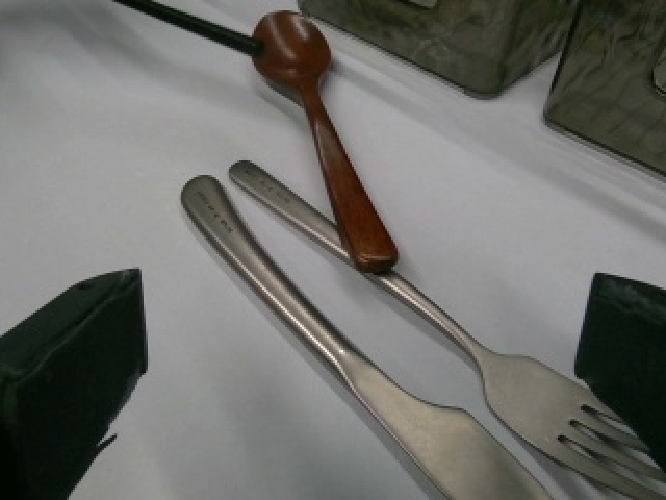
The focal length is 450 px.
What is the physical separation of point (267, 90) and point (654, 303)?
0.667ft

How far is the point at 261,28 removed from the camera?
229 mm

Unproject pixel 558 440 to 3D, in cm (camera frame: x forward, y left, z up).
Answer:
(12.2, -6.0, -5.1)

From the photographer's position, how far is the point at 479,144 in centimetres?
19.6

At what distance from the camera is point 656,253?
0.156 m

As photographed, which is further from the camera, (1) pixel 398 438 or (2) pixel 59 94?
(2) pixel 59 94

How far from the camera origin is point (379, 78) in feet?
0.760

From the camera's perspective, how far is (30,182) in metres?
0.207

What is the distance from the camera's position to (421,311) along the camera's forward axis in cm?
14.9

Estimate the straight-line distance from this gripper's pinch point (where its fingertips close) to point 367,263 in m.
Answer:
0.038

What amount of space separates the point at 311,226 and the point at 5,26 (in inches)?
12.19

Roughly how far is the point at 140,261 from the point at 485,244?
13.0 cm

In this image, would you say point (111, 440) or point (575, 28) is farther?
point (575, 28)

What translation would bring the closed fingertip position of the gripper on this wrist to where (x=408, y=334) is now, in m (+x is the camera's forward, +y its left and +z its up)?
(0.033, -0.020, -0.020)

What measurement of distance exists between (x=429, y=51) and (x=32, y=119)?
21.4 centimetres

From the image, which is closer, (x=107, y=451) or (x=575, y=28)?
(x=107, y=451)

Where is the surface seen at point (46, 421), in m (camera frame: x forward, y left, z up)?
(0.055, 0.036, -0.022)

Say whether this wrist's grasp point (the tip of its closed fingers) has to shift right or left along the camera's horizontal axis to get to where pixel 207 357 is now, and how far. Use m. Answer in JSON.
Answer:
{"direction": "left", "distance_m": 0.045}

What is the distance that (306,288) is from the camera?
159 millimetres

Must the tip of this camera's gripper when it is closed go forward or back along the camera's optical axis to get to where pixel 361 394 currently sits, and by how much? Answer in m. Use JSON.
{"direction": "forward", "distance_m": 0.021}

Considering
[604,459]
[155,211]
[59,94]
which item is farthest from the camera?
[59,94]

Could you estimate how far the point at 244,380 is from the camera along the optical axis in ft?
0.461

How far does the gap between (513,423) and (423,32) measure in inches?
7.06

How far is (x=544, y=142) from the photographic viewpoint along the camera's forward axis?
0.193 metres

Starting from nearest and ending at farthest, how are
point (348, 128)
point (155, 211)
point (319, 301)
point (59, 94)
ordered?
1. point (319, 301)
2. point (155, 211)
3. point (348, 128)
4. point (59, 94)

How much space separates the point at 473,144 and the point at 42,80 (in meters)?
0.250

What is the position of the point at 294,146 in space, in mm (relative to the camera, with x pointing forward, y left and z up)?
(205, 18, 47)
